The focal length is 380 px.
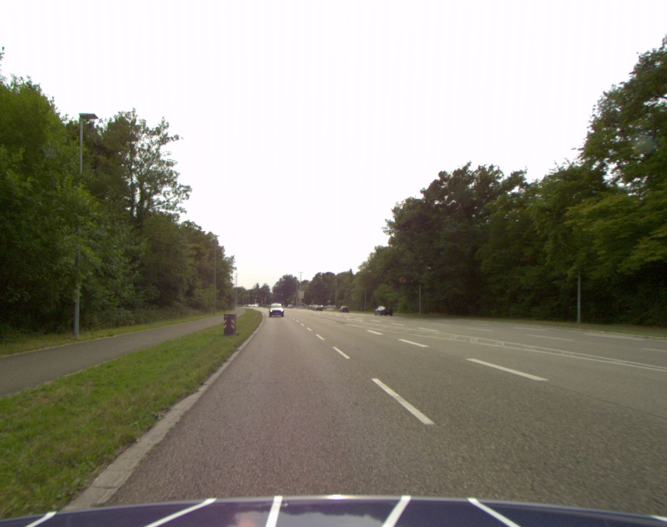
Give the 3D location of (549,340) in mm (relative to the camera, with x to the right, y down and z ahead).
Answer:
(9494, 3582, 18356)

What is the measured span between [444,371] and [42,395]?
8.71 meters

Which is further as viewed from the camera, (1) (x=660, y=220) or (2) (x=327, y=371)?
(1) (x=660, y=220)

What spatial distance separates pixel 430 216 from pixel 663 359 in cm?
3699

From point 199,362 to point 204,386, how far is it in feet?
10.2

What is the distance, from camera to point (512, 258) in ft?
132

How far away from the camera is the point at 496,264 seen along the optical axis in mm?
41795

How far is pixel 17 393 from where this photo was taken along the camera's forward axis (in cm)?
598

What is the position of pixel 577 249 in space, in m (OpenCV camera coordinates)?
(17.61, -0.76, 31.30)

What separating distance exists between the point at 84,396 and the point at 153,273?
2717 centimetres

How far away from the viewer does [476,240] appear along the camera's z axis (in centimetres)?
5119

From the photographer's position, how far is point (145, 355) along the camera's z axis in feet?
36.2

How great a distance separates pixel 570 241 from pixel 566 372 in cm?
2692

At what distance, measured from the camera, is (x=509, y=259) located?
41251mm

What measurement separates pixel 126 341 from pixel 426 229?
42196 millimetres

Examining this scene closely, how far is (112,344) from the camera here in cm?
1316

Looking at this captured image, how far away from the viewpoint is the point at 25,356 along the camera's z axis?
9.33 metres

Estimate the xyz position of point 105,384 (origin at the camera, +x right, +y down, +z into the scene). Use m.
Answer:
(-4.97, 2.61, 7.34)

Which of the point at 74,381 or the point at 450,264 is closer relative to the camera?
the point at 74,381

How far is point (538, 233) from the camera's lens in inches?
1528

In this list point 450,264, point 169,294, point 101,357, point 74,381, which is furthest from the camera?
point 450,264

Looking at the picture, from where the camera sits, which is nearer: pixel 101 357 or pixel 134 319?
pixel 101 357

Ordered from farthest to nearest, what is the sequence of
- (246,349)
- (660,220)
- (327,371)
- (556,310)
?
1. (556,310)
2. (660,220)
3. (246,349)
4. (327,371)
